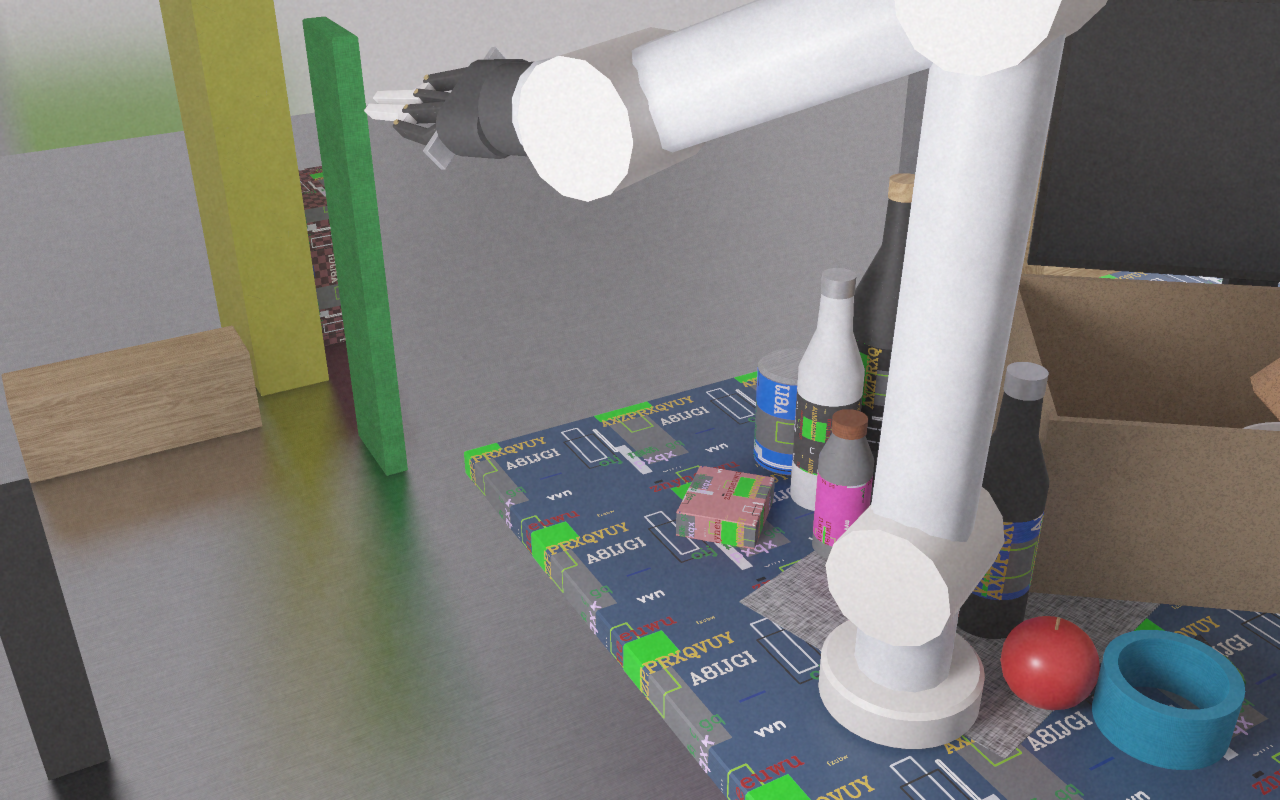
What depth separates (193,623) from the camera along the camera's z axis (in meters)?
2.214

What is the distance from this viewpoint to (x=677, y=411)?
1319 mm

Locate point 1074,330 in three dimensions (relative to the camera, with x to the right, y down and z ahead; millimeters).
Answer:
(442, -71, 1229)

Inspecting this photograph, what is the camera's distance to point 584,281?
11.748 feet

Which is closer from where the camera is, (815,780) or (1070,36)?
(815,780)

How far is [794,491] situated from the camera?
3.806 feet

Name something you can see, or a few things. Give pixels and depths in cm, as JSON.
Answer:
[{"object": "box", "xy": [725, 507], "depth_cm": 110.8}]

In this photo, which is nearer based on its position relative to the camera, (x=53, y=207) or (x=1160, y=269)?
(x=1160, y=269)

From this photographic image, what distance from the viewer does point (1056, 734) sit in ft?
2.931

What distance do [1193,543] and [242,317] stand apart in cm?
241.9

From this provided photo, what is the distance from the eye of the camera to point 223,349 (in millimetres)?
2745

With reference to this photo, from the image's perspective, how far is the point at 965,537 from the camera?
2.711 feet

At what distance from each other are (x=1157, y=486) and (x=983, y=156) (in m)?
0.419

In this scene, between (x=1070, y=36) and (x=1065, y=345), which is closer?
(x=1065, y=345)

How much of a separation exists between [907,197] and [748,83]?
1.263 ft

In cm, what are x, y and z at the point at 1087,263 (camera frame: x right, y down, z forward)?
(53.7, -16.4, 145.1)

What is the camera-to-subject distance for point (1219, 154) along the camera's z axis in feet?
4.469

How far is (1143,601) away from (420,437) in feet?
6.565
